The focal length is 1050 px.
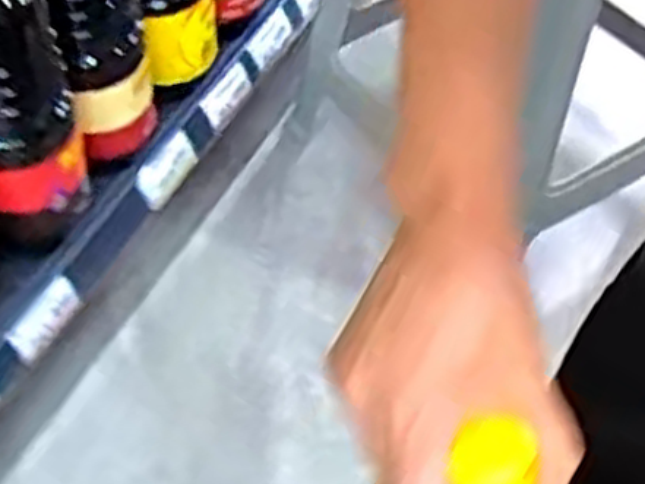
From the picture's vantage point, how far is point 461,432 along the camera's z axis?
1.205 feet

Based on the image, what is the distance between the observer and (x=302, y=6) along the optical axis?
1.181m

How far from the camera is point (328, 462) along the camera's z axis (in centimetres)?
97.8

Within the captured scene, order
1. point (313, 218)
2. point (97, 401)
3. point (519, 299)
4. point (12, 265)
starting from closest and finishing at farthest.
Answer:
point (519, 299) < point (12, 265) < point (97, 401) < point (313, 218)

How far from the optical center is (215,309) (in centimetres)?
108.2

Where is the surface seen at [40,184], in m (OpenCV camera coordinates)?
(-0.230, -0.046, 0.846)

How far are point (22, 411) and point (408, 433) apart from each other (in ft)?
2.299

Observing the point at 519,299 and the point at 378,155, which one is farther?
the point at 378,155

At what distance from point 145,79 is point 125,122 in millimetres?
43

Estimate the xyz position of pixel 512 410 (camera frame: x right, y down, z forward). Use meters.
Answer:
(0.066, 0.059, 0.376)

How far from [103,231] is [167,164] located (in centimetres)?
10.1

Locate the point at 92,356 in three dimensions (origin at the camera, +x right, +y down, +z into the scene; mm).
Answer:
(-228, 113, 1035)

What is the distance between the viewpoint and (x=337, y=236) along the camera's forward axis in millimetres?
1128

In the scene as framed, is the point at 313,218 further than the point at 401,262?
Yes

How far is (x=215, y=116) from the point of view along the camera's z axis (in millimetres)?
1058

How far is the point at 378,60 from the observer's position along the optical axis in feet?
3.894

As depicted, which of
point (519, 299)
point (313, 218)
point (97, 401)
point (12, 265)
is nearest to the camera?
point (519, 299)

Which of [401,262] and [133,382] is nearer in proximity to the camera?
[401,262]

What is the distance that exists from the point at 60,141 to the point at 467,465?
574 millimetres

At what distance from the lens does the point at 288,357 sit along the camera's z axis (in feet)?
3.418

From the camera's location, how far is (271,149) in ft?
4.024

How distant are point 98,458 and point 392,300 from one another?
0.643 m

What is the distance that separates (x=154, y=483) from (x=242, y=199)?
0.356 m
